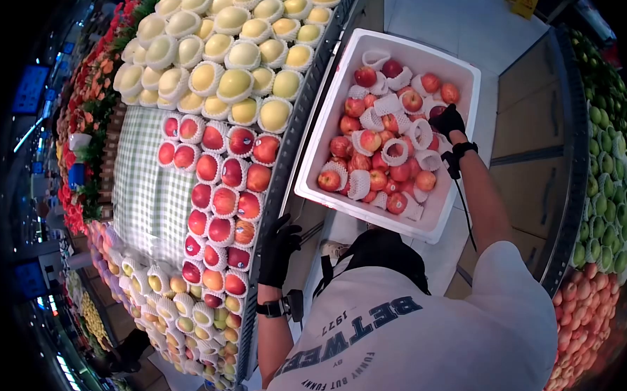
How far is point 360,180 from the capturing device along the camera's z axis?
0.693 meters

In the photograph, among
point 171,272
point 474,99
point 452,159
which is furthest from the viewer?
point 171,272

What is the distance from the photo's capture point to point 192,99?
1.642ft

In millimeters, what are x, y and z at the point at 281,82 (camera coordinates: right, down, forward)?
(-93, -309, 536)

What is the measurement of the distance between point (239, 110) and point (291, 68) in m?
0.187

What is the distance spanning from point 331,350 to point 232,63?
644 mm

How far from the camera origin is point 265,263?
433mm

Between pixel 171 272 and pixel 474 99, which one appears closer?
pixel 474 99

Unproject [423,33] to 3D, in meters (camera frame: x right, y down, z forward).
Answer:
(0.850, -1.327, 1.221)

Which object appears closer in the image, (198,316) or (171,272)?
(198,316)

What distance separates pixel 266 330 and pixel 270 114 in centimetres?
52.4

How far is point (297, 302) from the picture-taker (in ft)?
1.404

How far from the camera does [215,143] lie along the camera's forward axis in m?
0.569

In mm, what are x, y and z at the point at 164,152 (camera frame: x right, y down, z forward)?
(-474, -137, 562)

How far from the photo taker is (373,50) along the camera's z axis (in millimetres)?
643

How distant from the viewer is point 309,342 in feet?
0.974

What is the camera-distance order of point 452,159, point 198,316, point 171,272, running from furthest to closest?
point 171,272, point 198,316, point 452,159

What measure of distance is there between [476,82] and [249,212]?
82.1cm

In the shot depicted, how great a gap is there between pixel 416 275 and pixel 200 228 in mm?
634

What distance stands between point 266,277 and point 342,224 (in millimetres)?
1141

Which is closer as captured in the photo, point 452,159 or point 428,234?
point 452,159

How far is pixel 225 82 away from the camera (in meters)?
0.453

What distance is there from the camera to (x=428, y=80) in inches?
24.42
